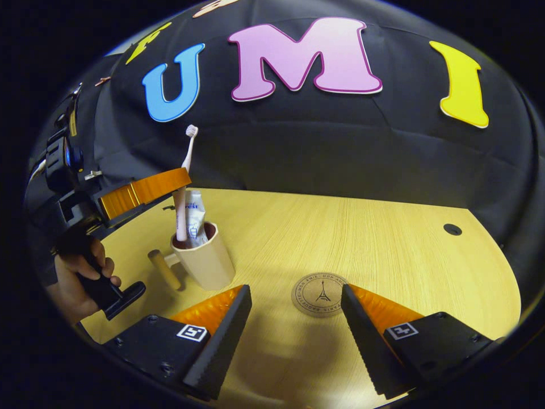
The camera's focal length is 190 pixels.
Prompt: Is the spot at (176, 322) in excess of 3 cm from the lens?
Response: Yep

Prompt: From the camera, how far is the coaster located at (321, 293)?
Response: 22.9 cm

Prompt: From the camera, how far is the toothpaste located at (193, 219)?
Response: 22.3 cm

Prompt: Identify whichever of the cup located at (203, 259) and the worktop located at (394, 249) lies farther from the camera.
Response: The worktop

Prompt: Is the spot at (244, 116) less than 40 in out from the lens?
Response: Yep

